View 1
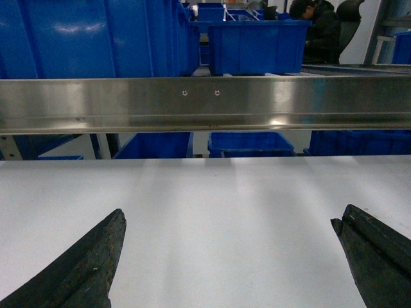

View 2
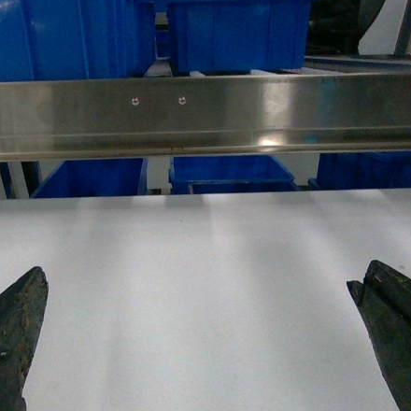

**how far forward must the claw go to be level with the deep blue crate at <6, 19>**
approximately 39.5 cm

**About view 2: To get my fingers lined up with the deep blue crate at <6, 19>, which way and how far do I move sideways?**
left by 19.2 cm

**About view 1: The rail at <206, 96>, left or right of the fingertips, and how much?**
left by 1.6 cm

